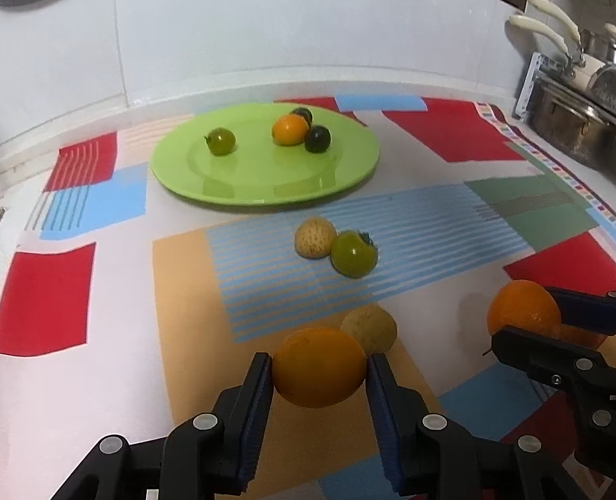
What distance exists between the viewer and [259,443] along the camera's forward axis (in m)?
0.081

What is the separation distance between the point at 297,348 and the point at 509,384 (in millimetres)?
133

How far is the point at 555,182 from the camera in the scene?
349 millimetres

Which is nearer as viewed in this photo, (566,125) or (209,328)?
(209,328)

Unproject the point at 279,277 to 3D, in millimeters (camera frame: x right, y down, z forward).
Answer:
(-18, 17, 199)

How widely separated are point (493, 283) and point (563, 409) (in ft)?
0.339

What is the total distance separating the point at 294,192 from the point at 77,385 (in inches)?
7.80

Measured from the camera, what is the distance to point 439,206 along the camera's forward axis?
10.49 inches

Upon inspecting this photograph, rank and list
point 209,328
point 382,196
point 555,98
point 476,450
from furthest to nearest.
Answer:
point 555,98 > point 382,196 > point 209,328 > point 476,450

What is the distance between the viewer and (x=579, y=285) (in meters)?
0.208

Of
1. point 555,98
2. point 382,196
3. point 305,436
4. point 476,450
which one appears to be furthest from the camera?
point 555,98

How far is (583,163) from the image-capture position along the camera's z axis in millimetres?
440

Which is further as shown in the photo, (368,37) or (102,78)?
(368,37)

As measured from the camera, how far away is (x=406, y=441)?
2.63 inches

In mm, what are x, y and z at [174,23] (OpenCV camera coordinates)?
(-159, -273, 292)

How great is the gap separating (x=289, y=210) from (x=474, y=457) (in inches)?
8.43

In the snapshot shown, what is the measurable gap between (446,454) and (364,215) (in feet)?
0.671

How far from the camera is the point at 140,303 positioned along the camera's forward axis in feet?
0.585

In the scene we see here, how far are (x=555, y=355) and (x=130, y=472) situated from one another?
0.149m

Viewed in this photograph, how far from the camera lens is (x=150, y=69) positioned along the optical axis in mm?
320

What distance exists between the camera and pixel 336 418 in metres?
0.136

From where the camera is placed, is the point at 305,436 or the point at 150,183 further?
the point at 150,183

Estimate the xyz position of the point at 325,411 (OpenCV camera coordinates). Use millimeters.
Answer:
(8, 76, 139)
